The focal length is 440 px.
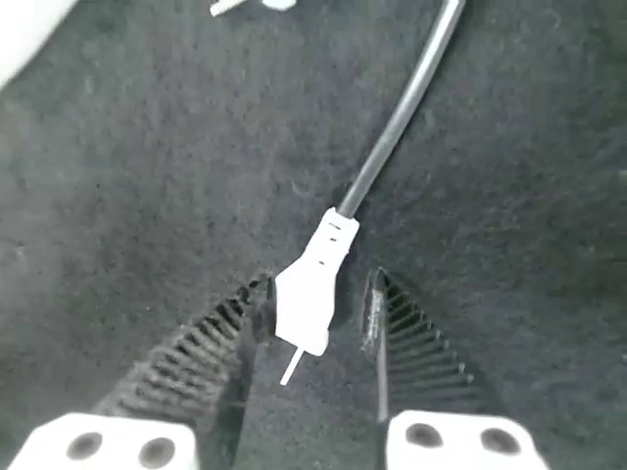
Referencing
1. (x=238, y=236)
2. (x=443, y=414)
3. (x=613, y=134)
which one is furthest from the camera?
(x=238, y=236)

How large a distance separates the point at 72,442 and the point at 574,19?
0.135 m

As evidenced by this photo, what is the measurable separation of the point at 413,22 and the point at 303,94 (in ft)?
0.105

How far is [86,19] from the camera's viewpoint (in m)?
0.121

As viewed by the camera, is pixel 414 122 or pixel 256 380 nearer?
pixel 414 122

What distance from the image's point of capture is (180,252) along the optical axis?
0.137 metres

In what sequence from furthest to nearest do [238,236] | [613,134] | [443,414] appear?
[238,236]
[613,134]
[443,414]

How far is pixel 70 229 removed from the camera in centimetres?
14.1

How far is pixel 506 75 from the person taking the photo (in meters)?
0.109

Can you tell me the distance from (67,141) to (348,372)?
11.0 cm

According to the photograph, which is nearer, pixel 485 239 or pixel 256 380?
pixel 485 239

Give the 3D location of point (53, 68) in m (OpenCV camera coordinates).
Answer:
(-0.072, -0.046, 0.126)

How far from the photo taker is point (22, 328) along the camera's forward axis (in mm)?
156

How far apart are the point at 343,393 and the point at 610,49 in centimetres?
11.9

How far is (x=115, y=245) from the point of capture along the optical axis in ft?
0.459

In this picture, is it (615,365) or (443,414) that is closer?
(443,414)

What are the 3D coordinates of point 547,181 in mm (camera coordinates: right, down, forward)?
(61, -12, 114)

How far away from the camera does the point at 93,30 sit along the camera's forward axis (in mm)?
121

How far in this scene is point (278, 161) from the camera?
124 mm

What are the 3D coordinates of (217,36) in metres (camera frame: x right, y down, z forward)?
(-0.024, -0.050, 0.117)

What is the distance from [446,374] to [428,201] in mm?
48

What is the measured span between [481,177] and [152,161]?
0.092m

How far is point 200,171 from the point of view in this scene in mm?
128
